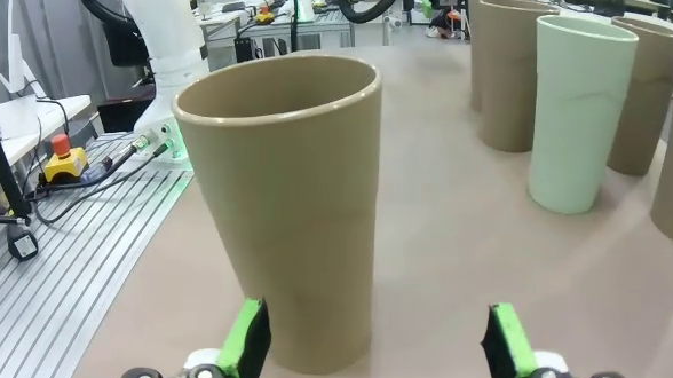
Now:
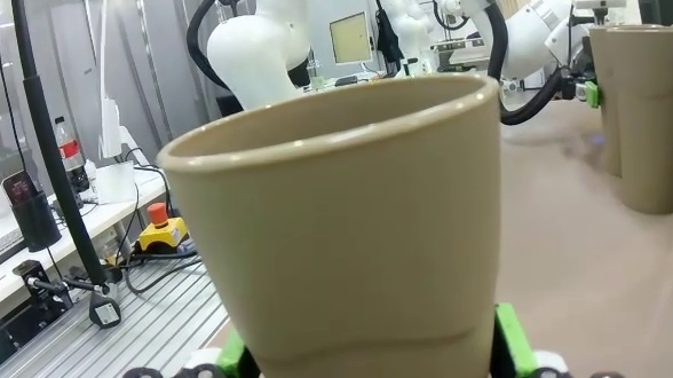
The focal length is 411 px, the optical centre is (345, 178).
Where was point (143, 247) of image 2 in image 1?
[48, 179]
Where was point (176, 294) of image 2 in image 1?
[85, 222]
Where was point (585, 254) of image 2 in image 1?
[445, 179]
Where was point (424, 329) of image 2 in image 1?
[330, 207]
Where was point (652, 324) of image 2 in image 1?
[496, 235]
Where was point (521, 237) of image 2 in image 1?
[393, 163]
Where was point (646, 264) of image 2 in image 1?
[494, 190]
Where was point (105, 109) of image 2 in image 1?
[11, 44]
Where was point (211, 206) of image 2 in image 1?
[225, 143]
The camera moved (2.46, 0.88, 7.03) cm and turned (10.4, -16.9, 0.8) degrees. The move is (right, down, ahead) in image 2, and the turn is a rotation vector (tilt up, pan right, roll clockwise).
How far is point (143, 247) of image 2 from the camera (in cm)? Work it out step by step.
Match in image 1: (48, 179)
Lens distortion: too large to triangulate
Depth by eye ≈ 76.6 cm
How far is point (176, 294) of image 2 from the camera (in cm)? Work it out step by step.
Match in image 1: (85, 222)
Lens distortion: too large to triangulate
Depth by eye ≈ 62.8 cm
